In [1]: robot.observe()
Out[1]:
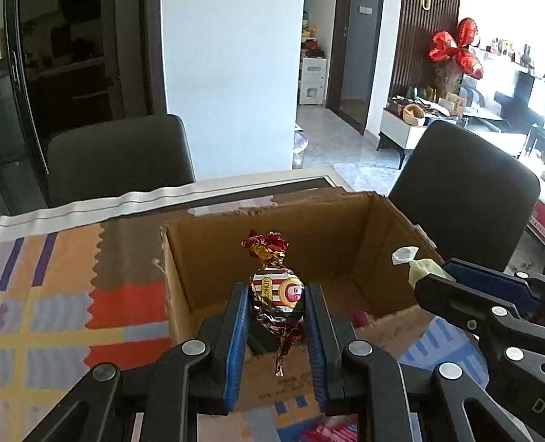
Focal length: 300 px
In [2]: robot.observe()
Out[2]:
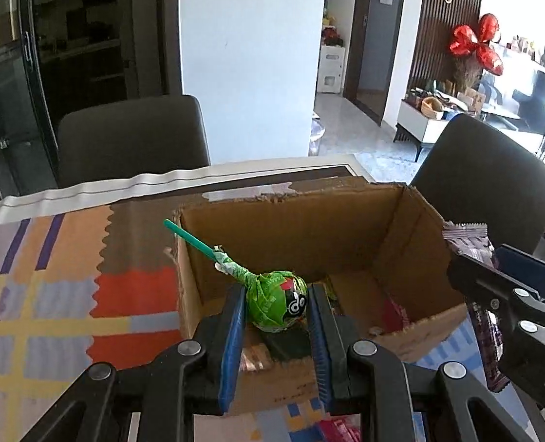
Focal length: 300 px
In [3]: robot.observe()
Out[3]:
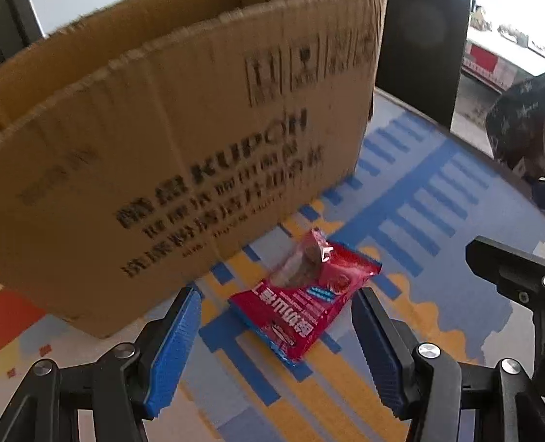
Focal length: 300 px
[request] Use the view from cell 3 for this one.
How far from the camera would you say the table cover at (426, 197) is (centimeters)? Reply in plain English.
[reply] The picture puts the table cover at (426, 197) at a depth of 21.6cm.
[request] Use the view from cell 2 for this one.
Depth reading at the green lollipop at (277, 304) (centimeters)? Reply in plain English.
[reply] The scene depth at the green lollipop at (277, 304) is 11.0cm.
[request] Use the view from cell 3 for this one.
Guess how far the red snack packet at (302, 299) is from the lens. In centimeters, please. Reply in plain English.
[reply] As far as I can tell, the red snack packet at (302, 299) is 16.5cm from the camera.
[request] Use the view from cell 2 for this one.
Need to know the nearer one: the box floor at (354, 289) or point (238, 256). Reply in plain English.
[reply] Looking at the box floor at (354, 289) and point (238, 256), the camera sits closer to point (238, 256).
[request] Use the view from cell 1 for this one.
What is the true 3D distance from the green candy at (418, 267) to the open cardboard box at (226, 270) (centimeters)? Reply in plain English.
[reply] The Euclidean distance from the green candy at (418, 267) to the open cardboard box at (226, 270) measures 22.5cm.
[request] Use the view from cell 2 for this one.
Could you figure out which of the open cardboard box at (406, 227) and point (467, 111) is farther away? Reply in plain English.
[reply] Comparing point (467, 111) and the open cardboard box at (406, 227), the more distant object is point (467, 111).
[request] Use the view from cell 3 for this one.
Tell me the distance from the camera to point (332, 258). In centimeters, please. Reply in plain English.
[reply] Point (332, 258) has a depth from the camera of 17.8cm.
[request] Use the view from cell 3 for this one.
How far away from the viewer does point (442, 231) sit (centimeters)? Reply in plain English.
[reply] The distance from the camera to point (442, 231) is 19.8cm.
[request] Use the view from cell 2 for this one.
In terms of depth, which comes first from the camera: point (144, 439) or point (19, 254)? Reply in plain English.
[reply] When point (144, 439) and point (19, 254) are compared by distance to the camera, the closer is point (144, 439).
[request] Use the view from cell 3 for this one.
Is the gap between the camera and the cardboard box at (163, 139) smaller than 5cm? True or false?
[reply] False
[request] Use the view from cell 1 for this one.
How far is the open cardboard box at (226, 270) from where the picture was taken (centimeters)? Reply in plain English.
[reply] The open cardboard box at (226, 270) has a depth from the camera of 32.4cm.
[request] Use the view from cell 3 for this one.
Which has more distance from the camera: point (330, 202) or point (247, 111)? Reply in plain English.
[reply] Between point (247, 111) and point (330, 202), the object deeper in the scene is point (330, 202).
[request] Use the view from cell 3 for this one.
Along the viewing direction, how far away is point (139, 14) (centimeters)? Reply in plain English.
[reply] The range from the camera to point (139, 14) is 16.5cm.
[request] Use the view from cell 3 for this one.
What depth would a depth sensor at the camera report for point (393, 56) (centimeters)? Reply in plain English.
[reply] Seen from the camera, point (393, 56) lies at a depth of 54.0cm.
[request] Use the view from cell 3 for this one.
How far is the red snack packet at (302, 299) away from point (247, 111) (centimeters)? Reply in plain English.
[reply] The distance from the red snack packet at (302, 299) to point (247, 111) is 10.4cm.
